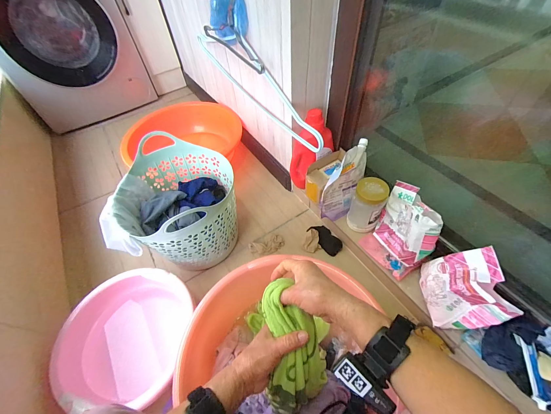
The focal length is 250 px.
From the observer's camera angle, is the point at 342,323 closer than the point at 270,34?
Yes

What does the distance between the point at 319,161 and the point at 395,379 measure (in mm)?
697

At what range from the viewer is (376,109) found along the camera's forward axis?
106.2 cm

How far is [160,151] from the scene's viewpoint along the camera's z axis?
838 mm

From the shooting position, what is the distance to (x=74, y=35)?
167.2cm

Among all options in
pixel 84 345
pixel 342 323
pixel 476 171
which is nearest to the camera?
pixel 342 323

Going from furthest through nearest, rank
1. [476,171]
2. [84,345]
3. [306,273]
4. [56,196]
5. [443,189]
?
[56,196]
[476,171]
[443,189]
[84,345]
[306,273]

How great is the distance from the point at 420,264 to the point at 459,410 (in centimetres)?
56.5

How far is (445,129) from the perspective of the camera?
1.124m

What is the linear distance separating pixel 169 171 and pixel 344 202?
0.620m

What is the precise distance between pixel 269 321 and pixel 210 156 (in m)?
0.627

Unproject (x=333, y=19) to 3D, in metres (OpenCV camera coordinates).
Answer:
(0.156, -0.499, 0.675)

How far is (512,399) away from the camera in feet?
1.892

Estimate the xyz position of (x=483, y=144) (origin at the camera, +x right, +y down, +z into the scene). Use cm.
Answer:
(82.0, -24.7, 99.9)

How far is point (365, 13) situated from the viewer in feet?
2.053

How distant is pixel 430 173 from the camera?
931 mm

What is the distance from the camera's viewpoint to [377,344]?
0.290m

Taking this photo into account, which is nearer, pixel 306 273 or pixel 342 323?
pixel 342 323

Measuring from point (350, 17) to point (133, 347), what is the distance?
4.023ft

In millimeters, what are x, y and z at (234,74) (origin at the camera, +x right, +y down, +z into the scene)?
(-168, -543, 1043)

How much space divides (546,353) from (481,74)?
1411 millimetres

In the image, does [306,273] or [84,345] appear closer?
[306,273]

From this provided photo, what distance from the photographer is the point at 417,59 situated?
107.0 cm
